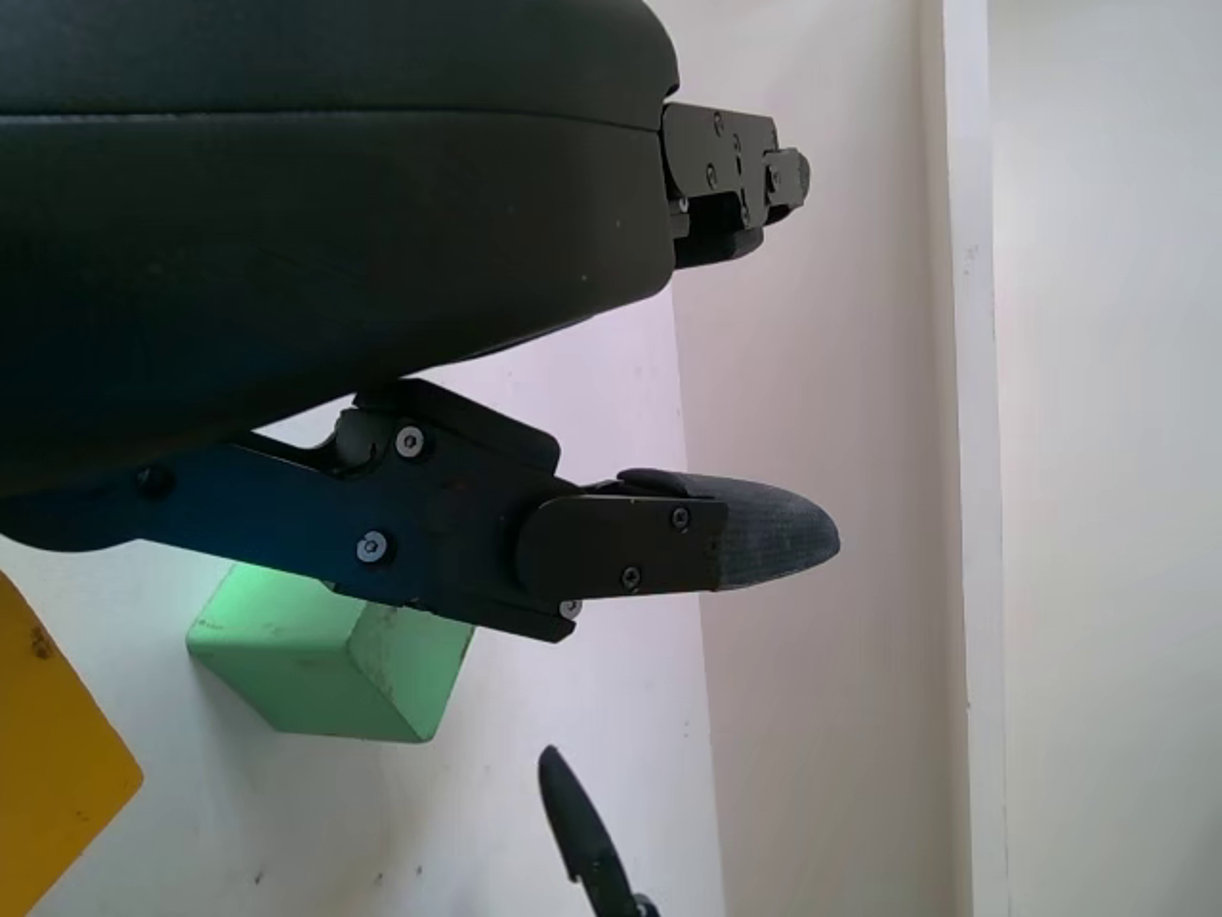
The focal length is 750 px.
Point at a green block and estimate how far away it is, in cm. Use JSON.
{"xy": [323, 654], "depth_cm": 15.5}
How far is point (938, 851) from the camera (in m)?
0.591
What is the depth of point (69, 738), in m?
0.103
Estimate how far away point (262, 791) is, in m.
0.193
